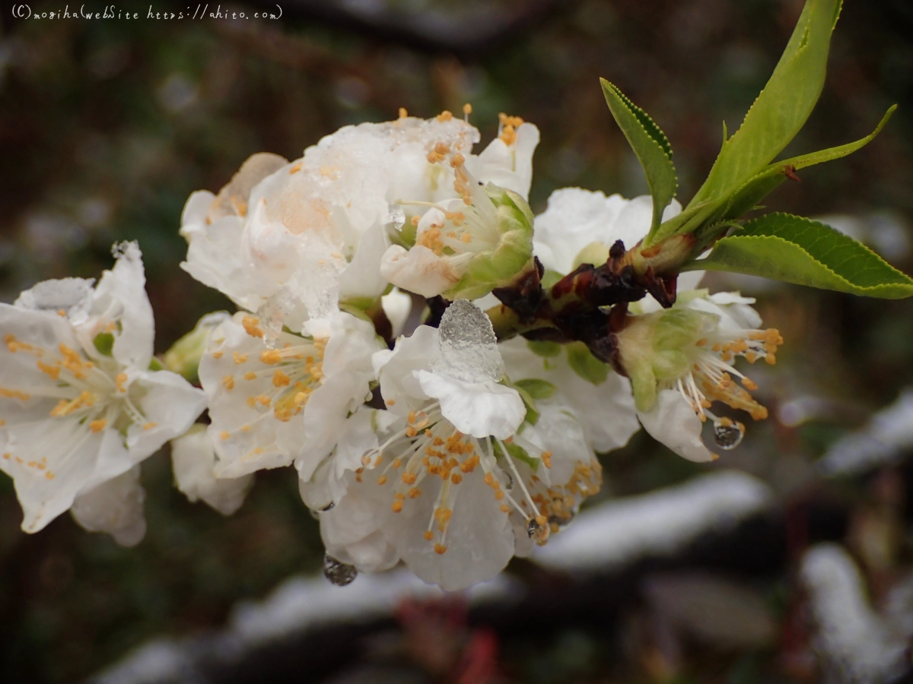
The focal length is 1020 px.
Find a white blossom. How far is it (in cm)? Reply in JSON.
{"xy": [456, 461], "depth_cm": 15.2}
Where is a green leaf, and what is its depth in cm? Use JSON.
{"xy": [780, 172], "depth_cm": 13.1}
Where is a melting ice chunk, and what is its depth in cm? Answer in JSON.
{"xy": [467, 345], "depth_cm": 14.0}
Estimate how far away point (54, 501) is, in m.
0.159
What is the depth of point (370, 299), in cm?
15.1
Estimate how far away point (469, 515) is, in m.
0.158
